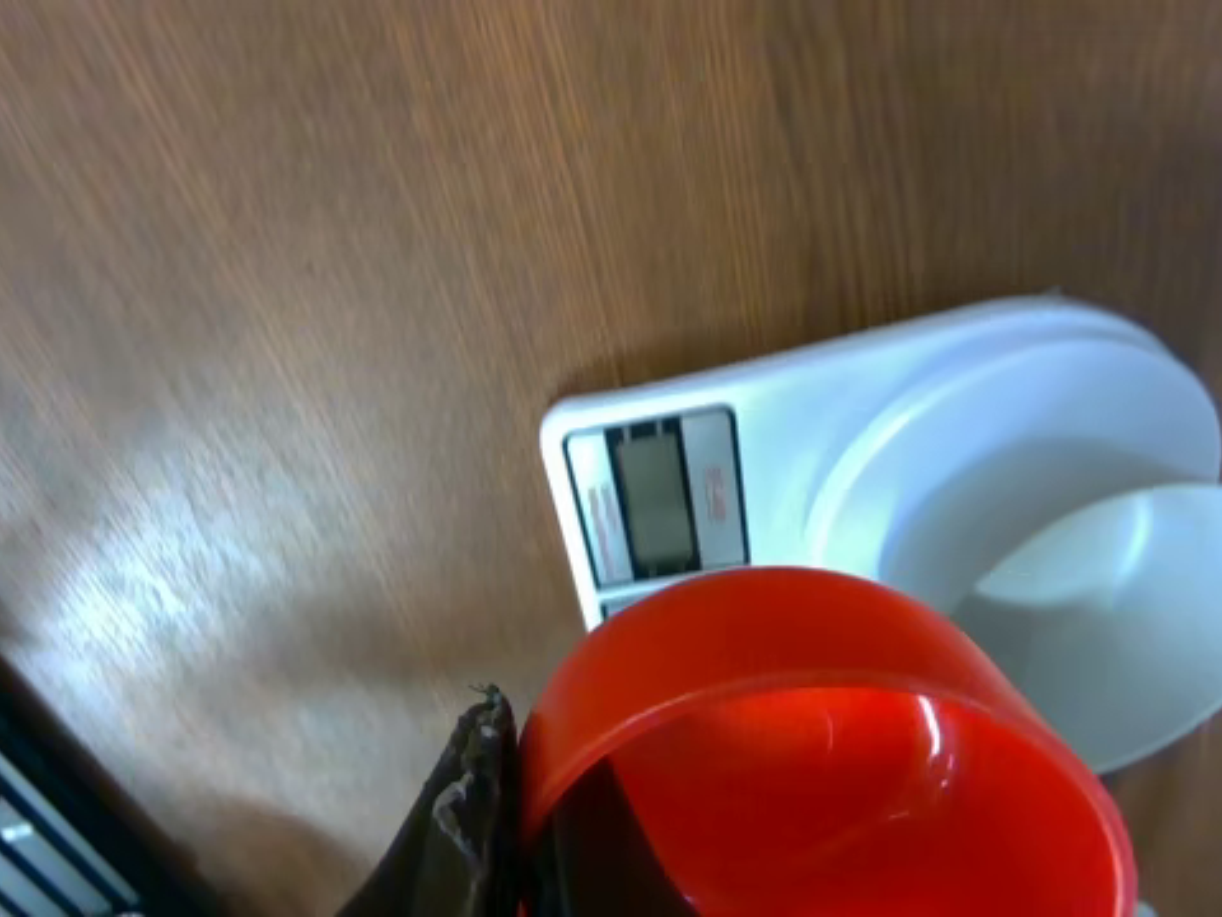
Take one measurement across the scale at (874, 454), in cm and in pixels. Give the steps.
Real size: about 21.0 cm
Opposite edges: (569, 549), (1209, 401)
Apparent size = sqrt((1209 - 569)^2 + (549 - 401)^2) = 657 px
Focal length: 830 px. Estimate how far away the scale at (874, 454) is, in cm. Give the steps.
Distance from the camera = focal length * real size / apparent size = 830 * 21.0 / 657 = 26.5 cm
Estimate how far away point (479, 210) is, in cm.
24.1
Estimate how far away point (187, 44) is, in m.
0.21
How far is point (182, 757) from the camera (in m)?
0.34
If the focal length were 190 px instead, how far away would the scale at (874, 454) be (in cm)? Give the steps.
Distance from the camera = focal length * real size / apparent size = 190 * 21.0 / 657 = 6.1 cm
